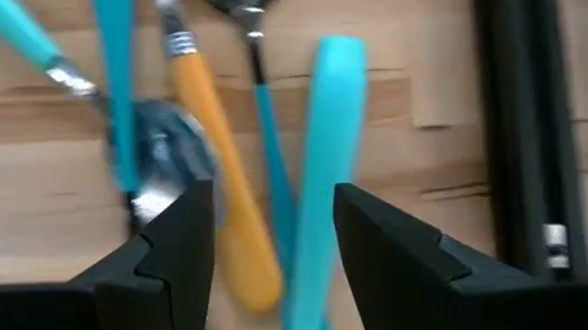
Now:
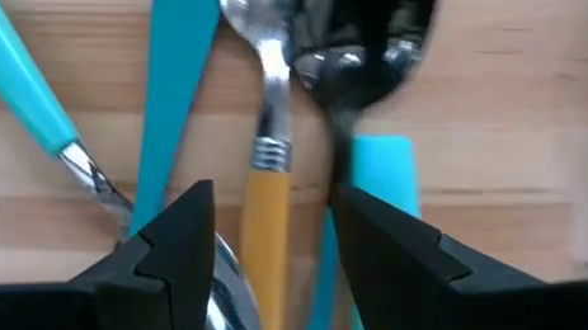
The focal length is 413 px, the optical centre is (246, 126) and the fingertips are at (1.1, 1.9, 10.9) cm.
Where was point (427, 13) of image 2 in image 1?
out of view
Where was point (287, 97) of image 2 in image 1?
[182, 7]
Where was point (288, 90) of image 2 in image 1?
[182, 3]
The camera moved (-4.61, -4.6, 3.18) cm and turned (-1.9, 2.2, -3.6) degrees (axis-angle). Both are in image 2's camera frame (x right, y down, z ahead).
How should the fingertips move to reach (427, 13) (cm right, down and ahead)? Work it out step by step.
In image 1: out of view, so can't triangulate
Depth by eye ≈ 12.6 cm
Right of the camera = (x - centre x) × depth / focal length = (427 - 246) × 12.6 / 413 = 5.5 cm
Down from the camera = (y - centre y) × depth / focal length = (13 - 126) × 12.6 / 413 = -3.4 cm
From the fingertips = (right, down, depth) - fingertips = (5.5, -3.4, 12.6) - (1.1, 1.9, 10.9) = (4.4, -5.3, 1.7) cm
Between the fingers? no
